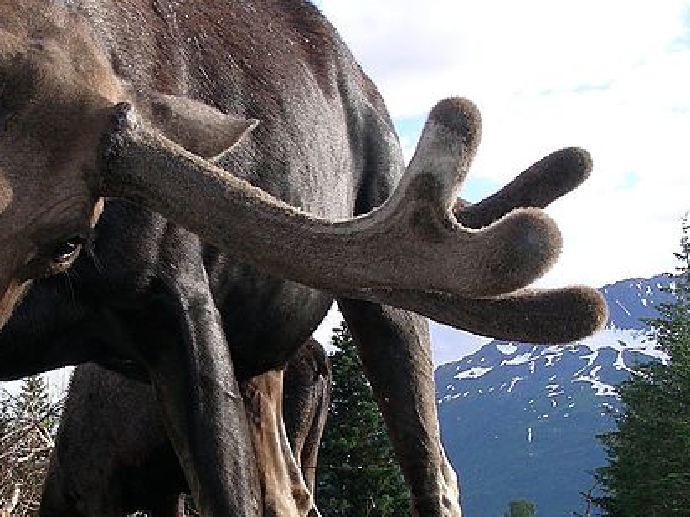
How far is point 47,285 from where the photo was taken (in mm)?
3666

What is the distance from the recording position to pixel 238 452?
3673 mm

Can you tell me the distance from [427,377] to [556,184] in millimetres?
1820

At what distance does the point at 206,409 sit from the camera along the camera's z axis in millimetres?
3667

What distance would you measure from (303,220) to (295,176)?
155cm

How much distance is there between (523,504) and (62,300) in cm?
6579

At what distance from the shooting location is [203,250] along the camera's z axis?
4.05m

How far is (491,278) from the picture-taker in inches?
115

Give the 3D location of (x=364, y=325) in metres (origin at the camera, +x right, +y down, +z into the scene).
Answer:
(0.08, 0.29, 5.38)

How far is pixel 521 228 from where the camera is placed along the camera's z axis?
2879 millimetres

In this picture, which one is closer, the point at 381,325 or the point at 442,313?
the point at 442,313

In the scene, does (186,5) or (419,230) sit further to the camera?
(186,5)

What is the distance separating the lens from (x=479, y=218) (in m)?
4.03

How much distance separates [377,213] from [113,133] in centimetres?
69

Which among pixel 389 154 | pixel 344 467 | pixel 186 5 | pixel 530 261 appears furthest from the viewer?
pixel 344 467

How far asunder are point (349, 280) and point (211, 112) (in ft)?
2.53

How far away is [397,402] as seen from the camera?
542cm

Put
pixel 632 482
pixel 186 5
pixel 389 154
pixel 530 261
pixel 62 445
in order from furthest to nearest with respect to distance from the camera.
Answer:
1. pixel 632 482
2. pixel 62 445
3. pixel 389 154
4. pixel 186 5
5. pixel 530 261

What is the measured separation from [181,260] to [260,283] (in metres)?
0.82

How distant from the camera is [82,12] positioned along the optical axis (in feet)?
11.8

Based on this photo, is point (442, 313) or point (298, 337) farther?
point (298, 337)

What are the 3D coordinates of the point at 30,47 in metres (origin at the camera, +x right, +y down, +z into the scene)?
(-0.79, -0.53, 3.10)

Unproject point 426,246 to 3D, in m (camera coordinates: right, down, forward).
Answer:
(0.20, -0.03, 3.02)
